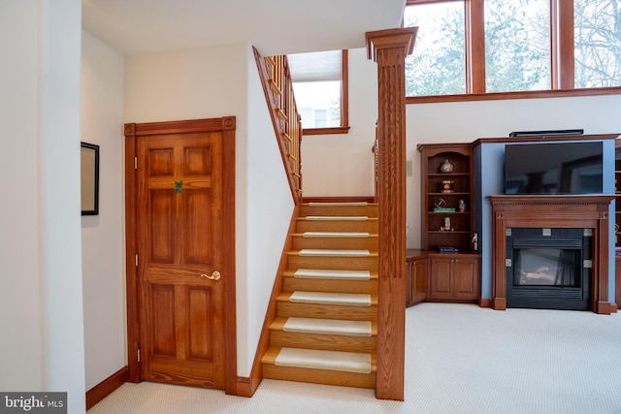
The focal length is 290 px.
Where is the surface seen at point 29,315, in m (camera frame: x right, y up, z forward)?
(-1.16, -0.45, 1.21)

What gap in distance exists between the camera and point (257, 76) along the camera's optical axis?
2.36 m

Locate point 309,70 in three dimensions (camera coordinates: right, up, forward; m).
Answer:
(-0.03, 2.48, 5.28)

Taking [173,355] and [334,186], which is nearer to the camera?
[173,355]

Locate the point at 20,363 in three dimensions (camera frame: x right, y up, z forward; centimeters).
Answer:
(-121, -65, 122)

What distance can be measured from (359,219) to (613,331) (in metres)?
3.09

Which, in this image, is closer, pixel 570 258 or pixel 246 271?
pixel 246 271

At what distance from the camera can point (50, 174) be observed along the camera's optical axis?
1.19 meters

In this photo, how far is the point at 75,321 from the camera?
1312 millimetres

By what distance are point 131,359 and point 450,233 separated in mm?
4425

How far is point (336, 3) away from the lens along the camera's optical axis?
1747 millimetres

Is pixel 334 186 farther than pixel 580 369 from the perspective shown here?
Yes

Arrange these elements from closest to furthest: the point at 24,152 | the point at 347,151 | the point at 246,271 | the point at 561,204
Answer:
the point at 24,152 < the point at 246,271 < the point at 561,204 < the point at 347,151

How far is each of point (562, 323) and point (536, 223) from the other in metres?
1.27

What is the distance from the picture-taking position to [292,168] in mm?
3623

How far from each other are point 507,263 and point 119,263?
182 inches

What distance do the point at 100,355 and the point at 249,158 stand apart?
1.82 meters

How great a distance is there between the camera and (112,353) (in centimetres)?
225

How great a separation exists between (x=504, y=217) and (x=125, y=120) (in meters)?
4.58

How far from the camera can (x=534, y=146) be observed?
4.07 metres

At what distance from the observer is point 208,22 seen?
1.93m

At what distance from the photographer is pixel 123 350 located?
92.5 inches

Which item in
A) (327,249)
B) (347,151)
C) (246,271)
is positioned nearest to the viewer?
(246,271)
